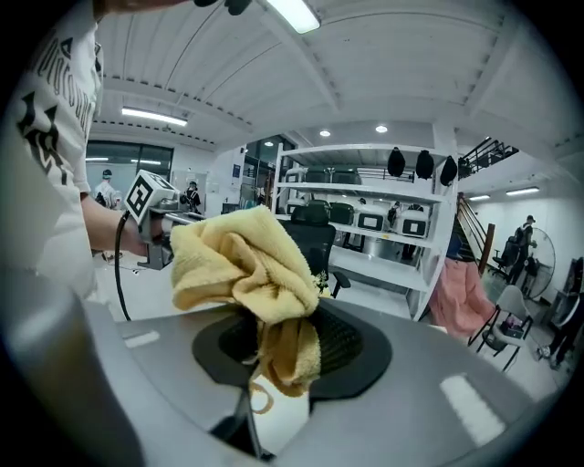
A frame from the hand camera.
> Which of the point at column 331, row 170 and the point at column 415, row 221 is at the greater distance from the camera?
point at column 331, row 170
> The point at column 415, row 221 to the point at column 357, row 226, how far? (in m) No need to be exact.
0.6
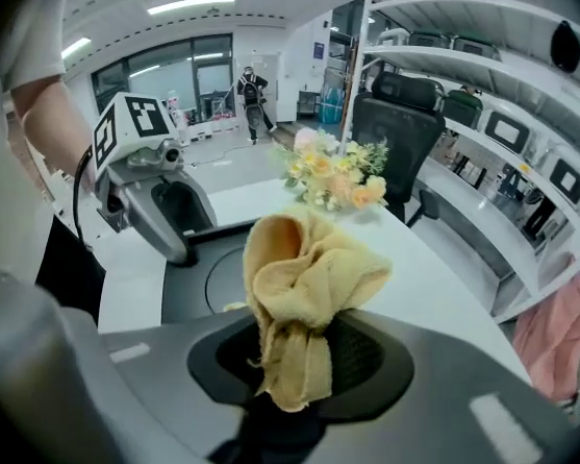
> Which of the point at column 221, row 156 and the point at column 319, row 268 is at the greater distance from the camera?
point at column 221, row 156
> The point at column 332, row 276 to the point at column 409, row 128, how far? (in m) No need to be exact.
1.0
